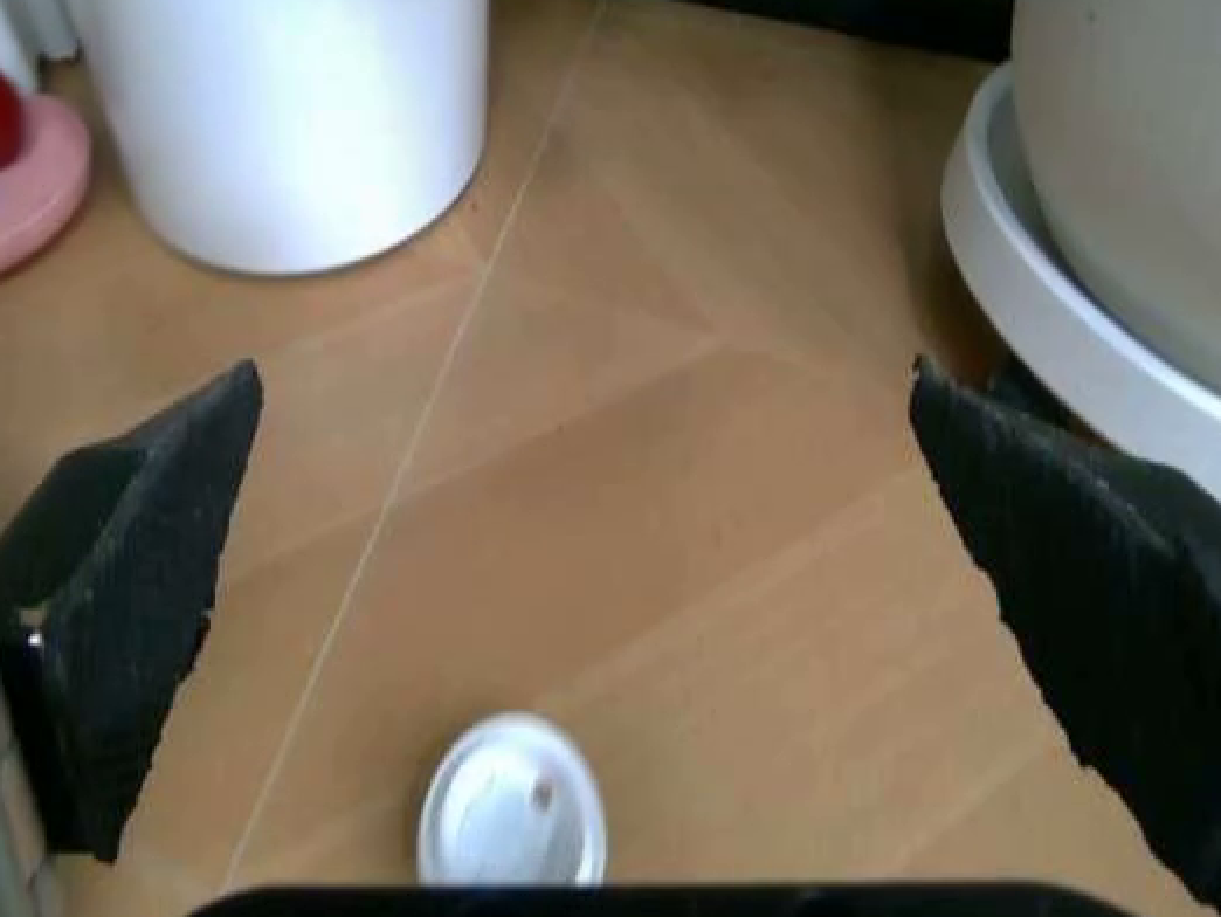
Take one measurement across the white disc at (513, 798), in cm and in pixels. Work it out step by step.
Real span ≈ 9.7 cm
Edges: (424, 798), (599, 798)
Span in the image = 599 - 424 = 175 px
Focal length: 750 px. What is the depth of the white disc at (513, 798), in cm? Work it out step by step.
Depth = focal length × real span / span in the image = 750 × 9.7 / 175 = 41.6 cm
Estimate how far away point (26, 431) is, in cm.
56.4
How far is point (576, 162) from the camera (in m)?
0.752
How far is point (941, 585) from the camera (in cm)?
49.8
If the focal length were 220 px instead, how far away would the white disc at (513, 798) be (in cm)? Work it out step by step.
Depth = focal length × real span / span in the image = 220 × 9.7 / 175 = 12.2 cm
